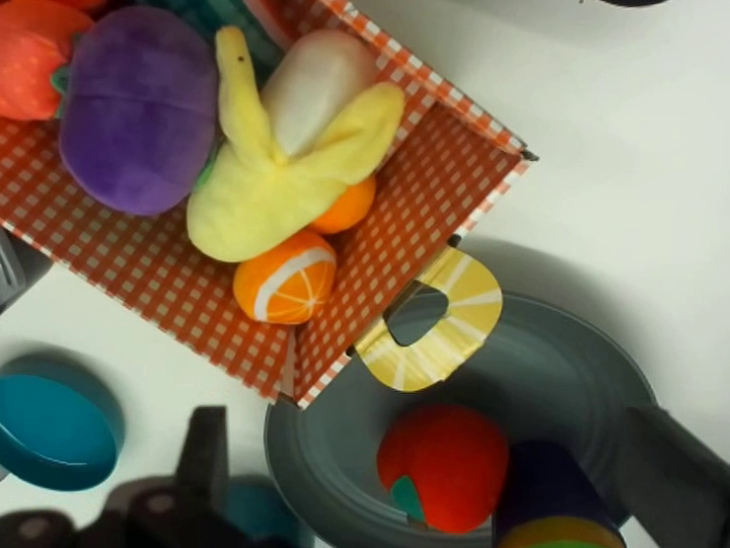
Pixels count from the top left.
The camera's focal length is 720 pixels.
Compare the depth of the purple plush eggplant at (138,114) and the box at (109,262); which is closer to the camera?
purple plush eggplant
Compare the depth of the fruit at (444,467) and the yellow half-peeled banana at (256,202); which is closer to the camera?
yellow half-peeled banana
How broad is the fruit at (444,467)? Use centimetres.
7.8
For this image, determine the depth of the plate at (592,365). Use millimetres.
440
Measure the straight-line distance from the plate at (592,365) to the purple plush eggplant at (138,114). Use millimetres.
307
